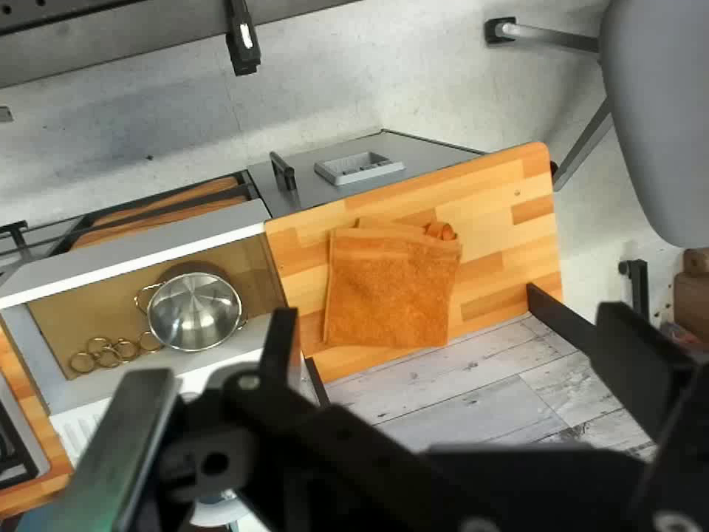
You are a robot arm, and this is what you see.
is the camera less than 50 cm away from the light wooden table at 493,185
No
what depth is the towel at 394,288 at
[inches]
28.7
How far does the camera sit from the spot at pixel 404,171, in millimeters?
779
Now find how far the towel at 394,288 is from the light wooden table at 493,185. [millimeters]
194
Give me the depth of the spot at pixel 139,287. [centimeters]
74.1
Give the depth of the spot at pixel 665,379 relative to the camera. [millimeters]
118
